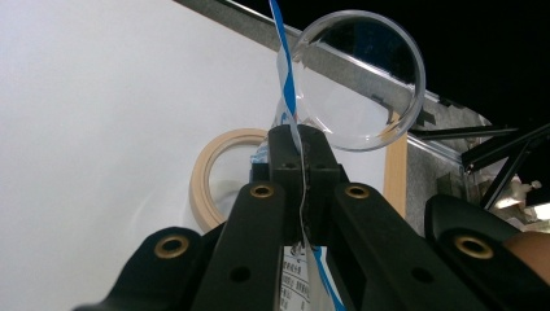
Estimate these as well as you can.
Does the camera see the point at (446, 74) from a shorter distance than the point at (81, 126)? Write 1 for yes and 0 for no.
0

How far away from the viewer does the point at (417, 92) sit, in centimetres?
about 14.4 centimeters

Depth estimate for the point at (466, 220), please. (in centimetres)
about 38.8 centimeters

